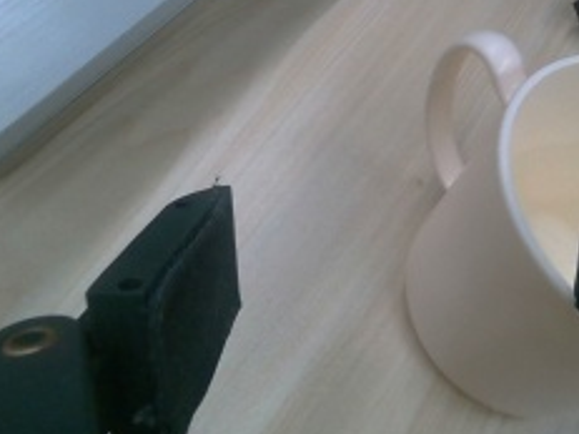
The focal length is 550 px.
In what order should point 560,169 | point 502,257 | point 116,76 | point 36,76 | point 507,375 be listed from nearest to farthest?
1. point 502,257
2. point 507,375
3. point 560,169
4. point 36,76
5. point 116,76

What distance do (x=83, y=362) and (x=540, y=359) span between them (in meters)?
0.115

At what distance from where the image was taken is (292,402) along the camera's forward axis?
182 mm

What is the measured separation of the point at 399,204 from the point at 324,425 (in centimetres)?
8.7

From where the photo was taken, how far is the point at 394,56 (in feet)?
0.809

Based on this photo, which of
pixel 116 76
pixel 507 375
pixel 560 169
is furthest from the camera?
pixel 116 76

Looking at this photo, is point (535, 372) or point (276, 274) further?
point (276, 274)

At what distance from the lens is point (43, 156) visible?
215 millimetres

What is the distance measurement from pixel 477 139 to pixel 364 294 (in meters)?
0.088

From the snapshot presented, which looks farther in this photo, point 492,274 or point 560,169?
point 560,169

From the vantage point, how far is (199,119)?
0.226 m

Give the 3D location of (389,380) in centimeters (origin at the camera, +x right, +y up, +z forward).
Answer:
(3.5, -5.6, 18.6)

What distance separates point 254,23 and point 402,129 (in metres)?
0.084

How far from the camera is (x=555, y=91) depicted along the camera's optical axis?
142 millimetres

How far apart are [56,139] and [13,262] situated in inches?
1.96

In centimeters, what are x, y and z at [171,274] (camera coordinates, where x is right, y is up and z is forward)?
(-1.5, -0.8, 7.5)

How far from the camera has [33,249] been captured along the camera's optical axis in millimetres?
200

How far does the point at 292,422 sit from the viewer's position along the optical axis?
0.591ft

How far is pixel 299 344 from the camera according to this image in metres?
0.190

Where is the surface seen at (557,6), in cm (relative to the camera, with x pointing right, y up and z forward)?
(14.3, 11.2, 27.0)

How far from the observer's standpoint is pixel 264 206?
0.211 m

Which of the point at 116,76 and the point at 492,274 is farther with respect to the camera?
the point at 116,76

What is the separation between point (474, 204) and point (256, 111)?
0.120m
